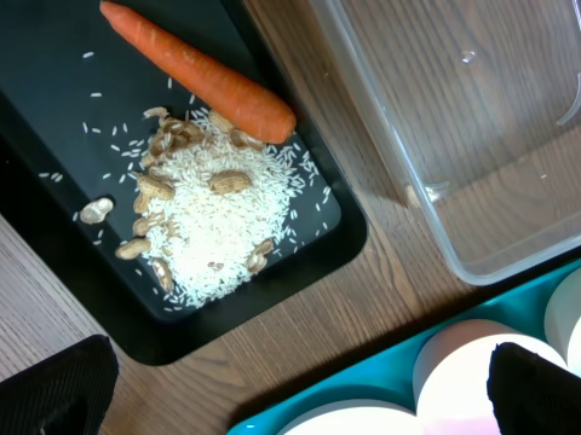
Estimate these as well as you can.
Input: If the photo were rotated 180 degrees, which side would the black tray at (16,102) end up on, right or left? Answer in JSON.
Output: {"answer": "right"}
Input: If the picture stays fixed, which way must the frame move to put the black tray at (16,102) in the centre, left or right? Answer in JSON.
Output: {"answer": "left"}
